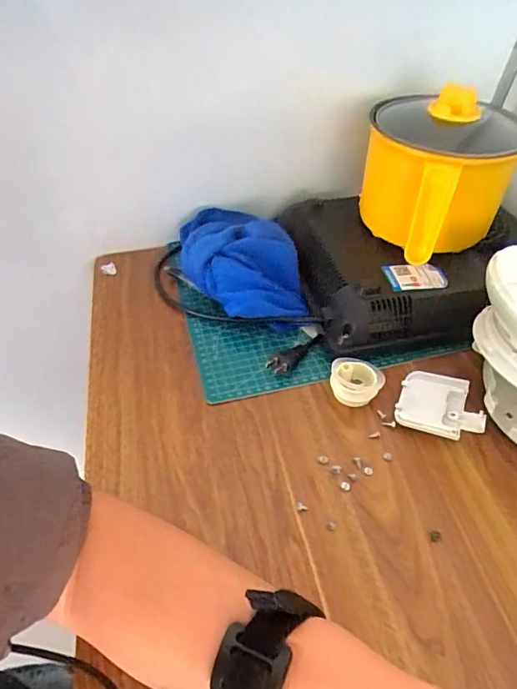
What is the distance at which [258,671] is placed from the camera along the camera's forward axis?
0.228 m

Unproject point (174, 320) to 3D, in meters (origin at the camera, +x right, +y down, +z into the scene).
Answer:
(-0.102, -0.029, 0.578)

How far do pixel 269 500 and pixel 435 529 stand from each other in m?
0.137

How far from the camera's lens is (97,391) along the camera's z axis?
49.8 centimetres

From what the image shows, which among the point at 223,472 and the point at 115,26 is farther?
the point at 115,26

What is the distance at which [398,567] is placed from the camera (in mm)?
365

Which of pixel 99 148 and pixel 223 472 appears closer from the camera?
pixel 223 472

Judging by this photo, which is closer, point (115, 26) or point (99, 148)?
point (115, 26)

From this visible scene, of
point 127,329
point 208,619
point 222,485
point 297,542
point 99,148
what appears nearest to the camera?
point 208,619

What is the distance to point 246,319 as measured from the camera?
54.9 cm

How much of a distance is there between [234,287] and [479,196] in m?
0.278

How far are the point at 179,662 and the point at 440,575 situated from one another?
21.1 cm

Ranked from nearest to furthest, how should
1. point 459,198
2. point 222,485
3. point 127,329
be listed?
point 222,485, point 459,198, point 127,329

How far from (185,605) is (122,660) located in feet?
0.208

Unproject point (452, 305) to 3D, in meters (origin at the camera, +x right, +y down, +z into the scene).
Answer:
(0.211, -0.042, 0.517)

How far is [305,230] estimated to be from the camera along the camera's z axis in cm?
65.4

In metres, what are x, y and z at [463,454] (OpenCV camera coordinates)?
(0.188, 0.101, 0.437)

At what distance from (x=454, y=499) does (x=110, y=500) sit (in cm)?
28.2

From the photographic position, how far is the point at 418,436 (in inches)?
17.69

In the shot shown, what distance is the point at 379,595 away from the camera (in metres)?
0.351

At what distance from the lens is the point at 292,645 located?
9.23 inches

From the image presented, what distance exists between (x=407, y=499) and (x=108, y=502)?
0.245m

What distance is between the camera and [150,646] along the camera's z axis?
0.852 ft
